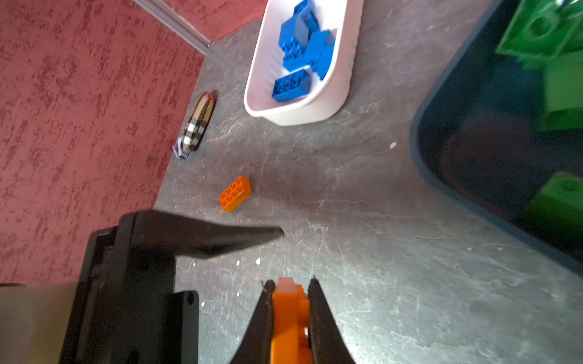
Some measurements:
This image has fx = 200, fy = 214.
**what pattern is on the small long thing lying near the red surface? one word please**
checkered

**Depth reading at the orange brick near x=289, y=314?**
7.1cm.

**Is the spot at x=505, y=52 or is the spot at x=375, y=166 the farther one from the camera?**
The spot at x=375, y=166.

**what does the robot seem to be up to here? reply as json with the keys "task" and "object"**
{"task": "picking up and sorting toy bricks", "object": "orange brick"}

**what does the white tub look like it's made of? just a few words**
smooth white plastic

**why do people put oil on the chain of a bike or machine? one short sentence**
it cuts down friction and wear and helps keep rust away.

